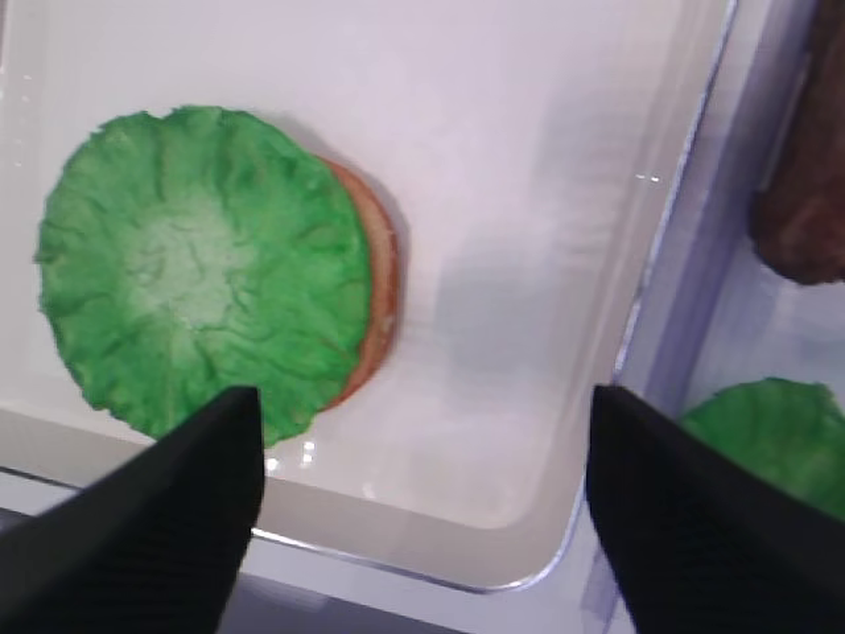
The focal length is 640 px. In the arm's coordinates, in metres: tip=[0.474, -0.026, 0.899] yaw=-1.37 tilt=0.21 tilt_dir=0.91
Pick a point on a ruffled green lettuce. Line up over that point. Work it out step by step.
Ruffled green lettuce: at (203, 258)
Spot straight below the gripper: (466, 297)
Offset right in the image ≈ -0.089 m
Offset up in the image ≈ 0.015 m
Image right, in the arm's axes = (cos(yaw), sin(yaw)) = (cos(-1.37), sin(-1.37)) = (0.199, -0.980)
Image up, in the arm's axes = (-sin(yaw), cos(yaw)) = (0.980, 0.199)
Move = offset right × image right + offset up × image up = -0.089 × (0.199, -0.980) + 0.015 × (0.980, 0.199) = (-0.003, 0.090) m
New position = tip + move = (0.474, -0.026) + (-0.003, 0.090) = (0.471, 0.064) m
Distance to move = √((-0.003)² + 0.090²) = 0.090 m
Lined up to begin with (within 0.02 m)? 0.090 ≥ 0.02, so no
